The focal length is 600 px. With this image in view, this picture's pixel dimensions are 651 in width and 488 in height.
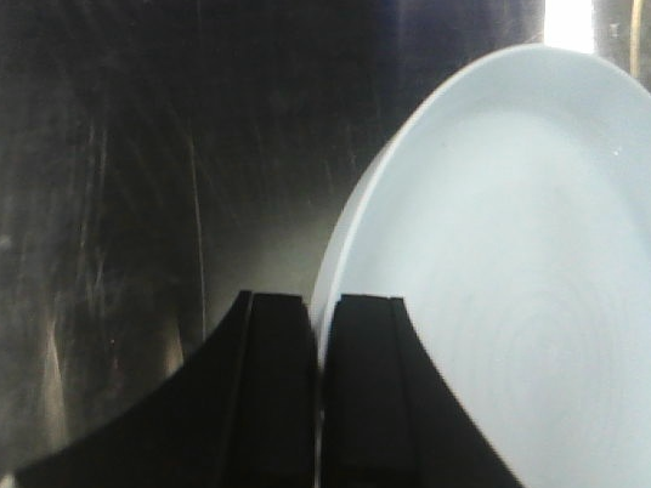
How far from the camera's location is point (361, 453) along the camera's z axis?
0.075m

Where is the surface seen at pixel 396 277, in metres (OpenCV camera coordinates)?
(0.017, 0.008, 0.146)

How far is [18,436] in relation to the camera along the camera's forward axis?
0.177m

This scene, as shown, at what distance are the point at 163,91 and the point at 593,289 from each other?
15.7cm

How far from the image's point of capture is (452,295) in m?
0.158

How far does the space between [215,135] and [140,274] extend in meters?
0.058

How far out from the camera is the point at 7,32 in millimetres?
198

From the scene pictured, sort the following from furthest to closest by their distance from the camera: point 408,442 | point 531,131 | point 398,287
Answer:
1. point 531,131
2. point 398,287
3. point 408,442

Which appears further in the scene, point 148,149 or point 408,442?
point 148,149

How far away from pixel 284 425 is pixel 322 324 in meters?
0.027

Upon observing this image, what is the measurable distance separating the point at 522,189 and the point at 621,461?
0.089 meters

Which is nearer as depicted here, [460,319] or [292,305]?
[292,305]

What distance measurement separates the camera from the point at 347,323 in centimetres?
10.2

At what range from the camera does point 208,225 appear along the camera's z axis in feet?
0.686

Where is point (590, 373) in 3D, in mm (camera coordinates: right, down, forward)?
(78, 38, 184)

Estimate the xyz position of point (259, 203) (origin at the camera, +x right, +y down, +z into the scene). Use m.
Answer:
(-0.024, -0.015, 0.217)

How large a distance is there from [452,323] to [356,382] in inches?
3.01

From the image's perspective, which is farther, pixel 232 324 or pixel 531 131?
pixel 531 131

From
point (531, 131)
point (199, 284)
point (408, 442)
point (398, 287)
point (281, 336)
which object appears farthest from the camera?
point (199, 284)

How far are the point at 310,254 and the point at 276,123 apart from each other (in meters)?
0.052

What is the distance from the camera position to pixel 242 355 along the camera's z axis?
0.091 meters

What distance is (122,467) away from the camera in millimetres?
62

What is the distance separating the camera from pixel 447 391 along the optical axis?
87 millimetres
